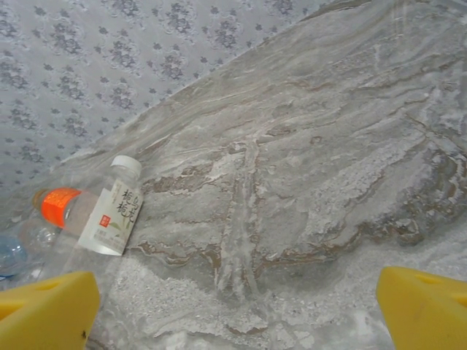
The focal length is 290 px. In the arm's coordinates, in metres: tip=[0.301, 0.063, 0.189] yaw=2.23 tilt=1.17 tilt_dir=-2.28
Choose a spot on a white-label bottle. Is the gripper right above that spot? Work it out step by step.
White-label bottle: at (113, 211)
Going straight down, the gripper lands: below the image
Gap right in the image ≈ -0.222 m
Gap up in the image ≈ 0.154 m
Image right, in the arm's axes = (cos(yaw), sin(yaw)) = (cos(2.23), sin(2.23)) = (-0.612, 0.790)
Image up, in the arm's axes = (-sin(yaw), cos(yaw)) = (-0.790, -0.612)
Move = gap right × image right + gap up × image up = -0.222 × (-0.612, 0.790) + 0.154 × (-0.790, -0.612) = (0.014, -0.270) m
New position = tip + move = (0.301, 0.063) + (0.014, -0.270) = (0.315, -0.207) m
Length of the move = √(0.014² + (-0.270)²) = 0.270 m
Lined up (within 0.02 m)? 0.270 ≥ 0.02, so no
